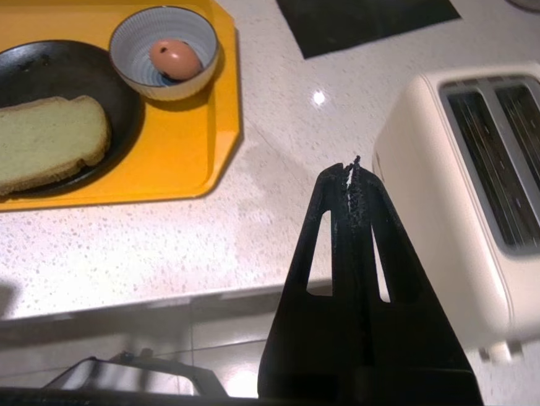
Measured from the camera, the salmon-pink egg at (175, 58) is 0.45 m away.
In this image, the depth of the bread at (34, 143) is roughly 0.43 m.
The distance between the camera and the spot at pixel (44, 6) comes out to 0.53 m.
